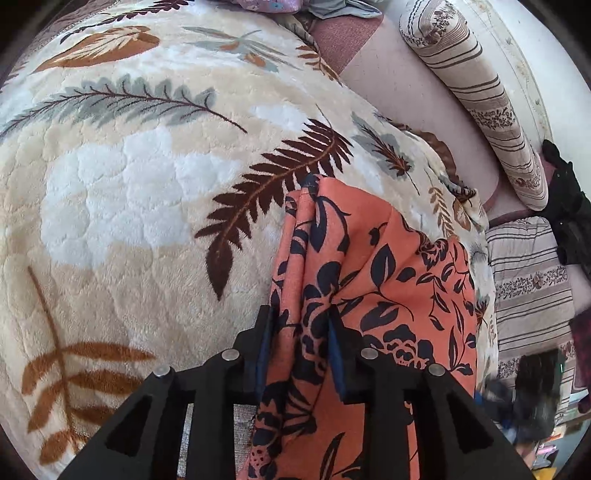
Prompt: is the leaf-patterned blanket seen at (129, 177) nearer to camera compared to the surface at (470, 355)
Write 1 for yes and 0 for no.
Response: 1

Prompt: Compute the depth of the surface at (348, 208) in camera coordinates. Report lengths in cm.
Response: 12.3cm.

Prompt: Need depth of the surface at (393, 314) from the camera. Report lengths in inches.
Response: 5.1in.

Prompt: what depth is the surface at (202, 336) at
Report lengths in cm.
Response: 10.1cm.

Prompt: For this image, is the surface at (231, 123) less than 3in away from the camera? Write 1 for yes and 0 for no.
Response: 0

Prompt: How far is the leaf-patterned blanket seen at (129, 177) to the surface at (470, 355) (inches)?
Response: 12.1in.

